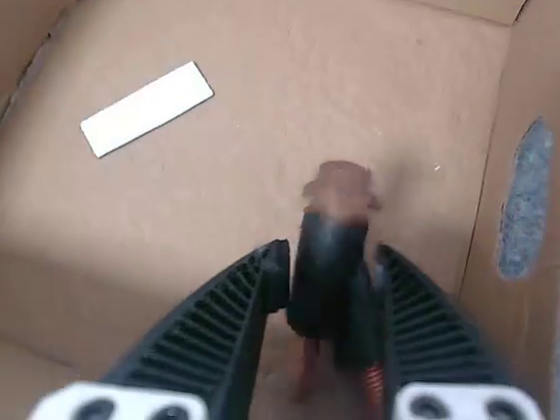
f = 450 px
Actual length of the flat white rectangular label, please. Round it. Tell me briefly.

5 cm end to end.

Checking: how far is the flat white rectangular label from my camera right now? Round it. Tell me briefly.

About 18 cm from the camera.

